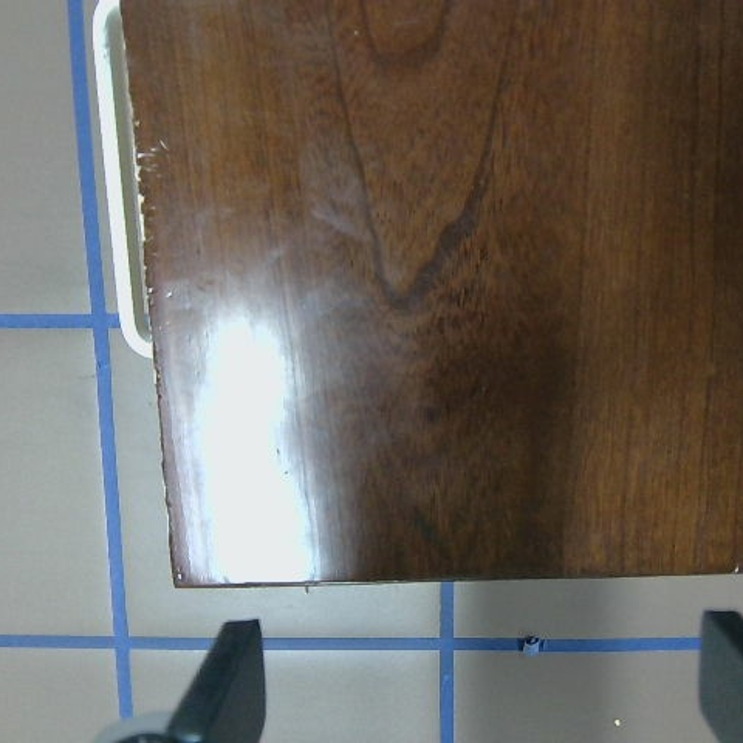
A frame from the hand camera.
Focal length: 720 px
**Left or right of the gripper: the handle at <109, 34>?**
left

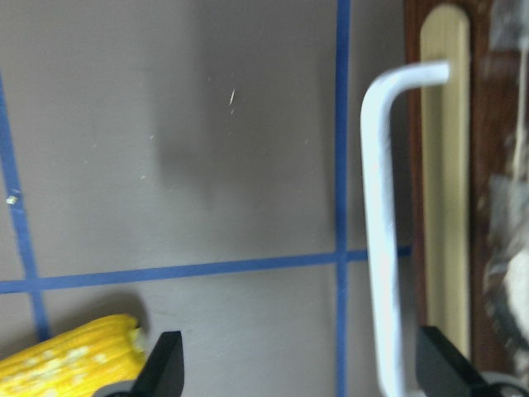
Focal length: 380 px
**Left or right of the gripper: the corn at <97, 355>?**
left

